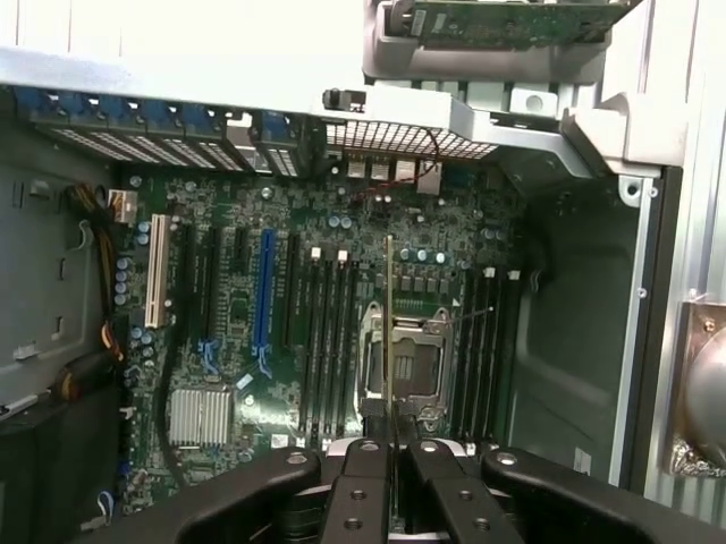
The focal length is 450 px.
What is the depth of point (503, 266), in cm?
36.3
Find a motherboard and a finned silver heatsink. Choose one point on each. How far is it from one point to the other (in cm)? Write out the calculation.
Motherboard: at (253, 280), depth ~ 35.4 cm
Finned silver heatsink: at (200, 414), depth ~ 35.0 cm
Difference in the image plane ~ 11.3 cm
Depth difference = 35.4 - 35.0 = 0.4 cm
Total distance = sqrt(difference in the image plane**2 + depth difference**2) = sqrt(11.3**2 + 0.4**2) = 11.3 cm
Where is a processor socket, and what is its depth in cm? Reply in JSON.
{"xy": [422, 339], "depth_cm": 35.9}
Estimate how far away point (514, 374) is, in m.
0.369
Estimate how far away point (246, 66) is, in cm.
20.0
